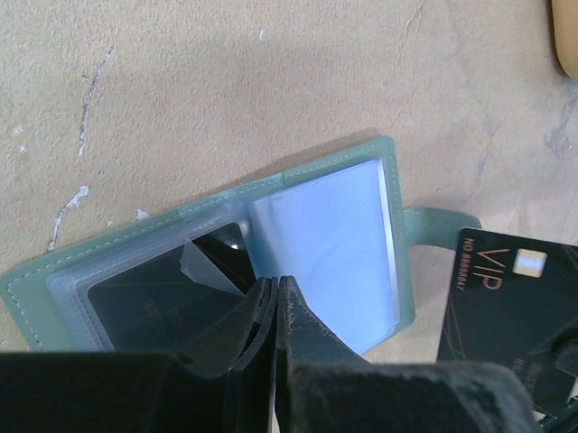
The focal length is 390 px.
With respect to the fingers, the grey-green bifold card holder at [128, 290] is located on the left.
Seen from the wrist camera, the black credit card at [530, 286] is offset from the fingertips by 97 millimetres right.
